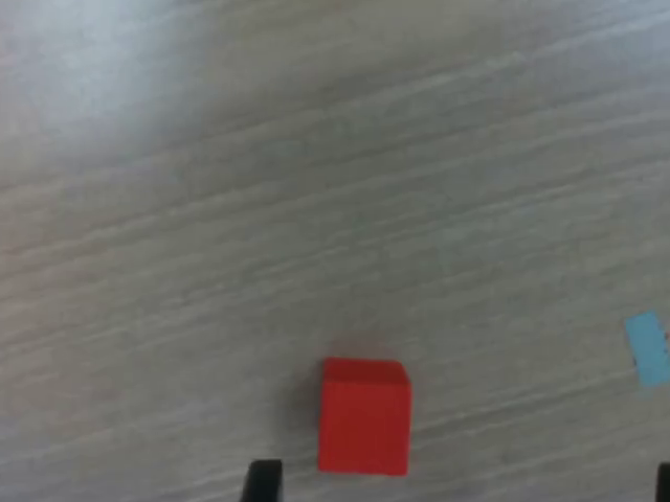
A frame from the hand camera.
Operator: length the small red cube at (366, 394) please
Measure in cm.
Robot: 3.4cm
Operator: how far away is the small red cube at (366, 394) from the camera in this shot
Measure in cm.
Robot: 17.5cm
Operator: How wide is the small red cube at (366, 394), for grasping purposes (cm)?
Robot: 2.4cm
